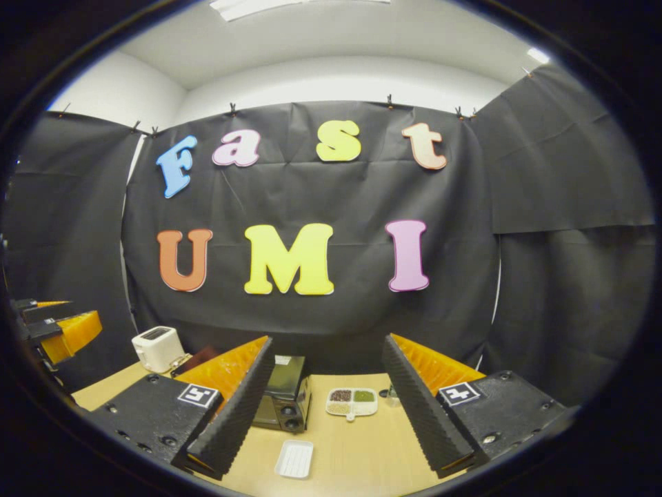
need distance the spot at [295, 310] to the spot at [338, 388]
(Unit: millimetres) 380
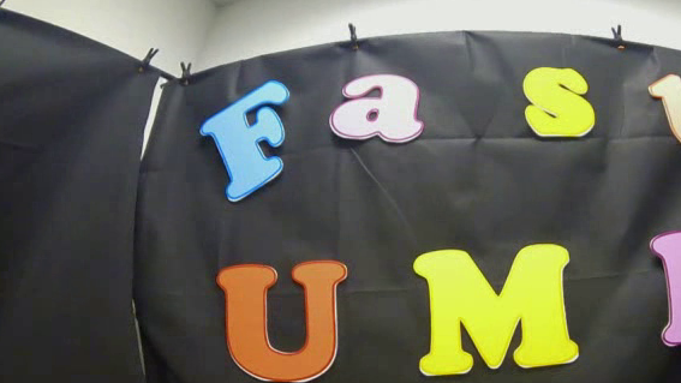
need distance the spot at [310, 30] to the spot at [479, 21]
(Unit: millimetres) 552
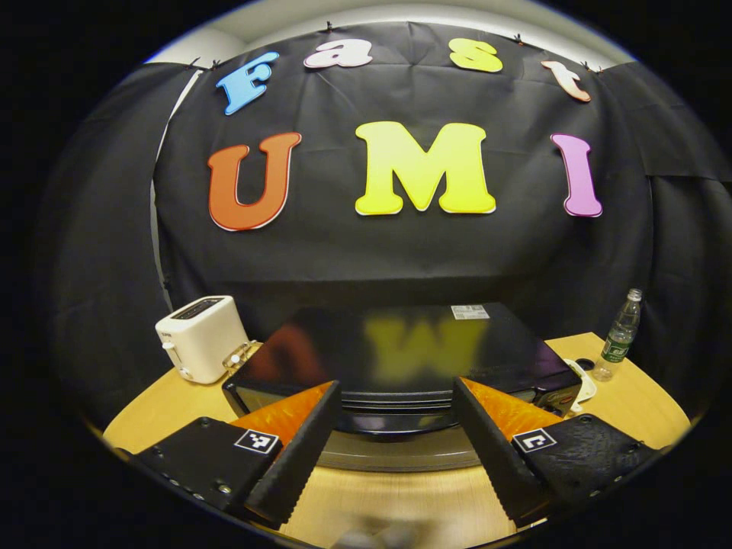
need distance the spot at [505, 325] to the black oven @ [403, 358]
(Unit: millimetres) 129
